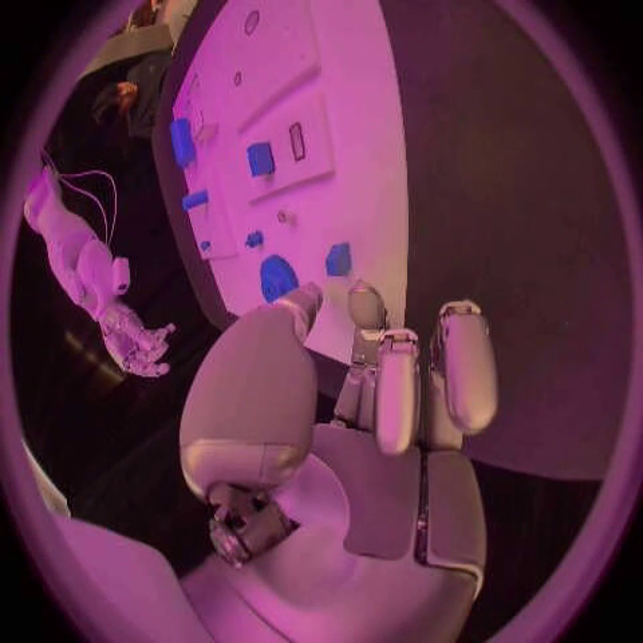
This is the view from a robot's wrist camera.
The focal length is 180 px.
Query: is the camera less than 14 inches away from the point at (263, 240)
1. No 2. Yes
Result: 2.
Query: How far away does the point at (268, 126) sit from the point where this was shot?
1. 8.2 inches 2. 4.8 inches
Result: 2.
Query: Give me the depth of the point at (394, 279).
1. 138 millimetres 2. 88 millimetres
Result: 1.
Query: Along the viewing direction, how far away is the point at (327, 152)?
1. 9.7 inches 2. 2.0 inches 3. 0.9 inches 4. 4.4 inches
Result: 4.
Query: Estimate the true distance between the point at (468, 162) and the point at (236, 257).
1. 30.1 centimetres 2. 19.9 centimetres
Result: 1.
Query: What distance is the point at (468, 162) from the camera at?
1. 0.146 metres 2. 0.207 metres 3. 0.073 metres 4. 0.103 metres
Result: 3.
